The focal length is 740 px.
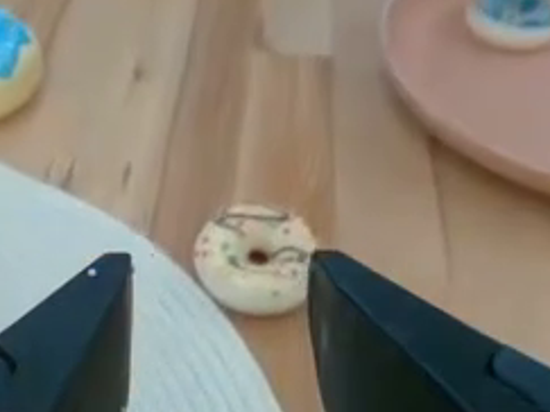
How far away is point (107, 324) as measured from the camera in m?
0.081

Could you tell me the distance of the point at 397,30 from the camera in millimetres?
386

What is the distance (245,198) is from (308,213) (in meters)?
0.028

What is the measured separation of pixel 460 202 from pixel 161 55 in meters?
0.171

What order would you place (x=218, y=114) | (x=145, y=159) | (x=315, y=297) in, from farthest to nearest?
(x=218, y=114) → (x=145, y=159) → (x=315, y=297)

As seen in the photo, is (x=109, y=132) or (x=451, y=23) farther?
(x=451, y=23)

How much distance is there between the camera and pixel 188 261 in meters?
0.293

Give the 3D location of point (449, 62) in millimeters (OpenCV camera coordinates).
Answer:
(87, -74, 386)

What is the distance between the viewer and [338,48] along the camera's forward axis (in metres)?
0.405

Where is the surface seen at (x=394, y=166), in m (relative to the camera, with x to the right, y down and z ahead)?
(0.053, -0.018, 0.343)

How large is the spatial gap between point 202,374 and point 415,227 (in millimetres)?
114

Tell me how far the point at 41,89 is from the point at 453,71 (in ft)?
0.685

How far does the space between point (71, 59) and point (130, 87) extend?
4.1 centimetres

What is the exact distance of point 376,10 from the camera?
0.436m

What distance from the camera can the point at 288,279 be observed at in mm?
271

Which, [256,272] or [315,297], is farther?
[256,272]

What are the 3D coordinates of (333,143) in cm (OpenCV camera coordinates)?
(2.6, -2.9, 35.0)

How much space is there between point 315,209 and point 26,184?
12.6cm

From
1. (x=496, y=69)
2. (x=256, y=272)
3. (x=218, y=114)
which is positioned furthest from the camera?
(x=496, y=69)

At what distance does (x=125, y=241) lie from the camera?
0.293m

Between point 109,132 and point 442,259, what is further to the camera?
point 109,132

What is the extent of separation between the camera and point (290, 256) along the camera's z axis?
27.6 centimetres

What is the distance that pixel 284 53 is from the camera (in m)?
0.400
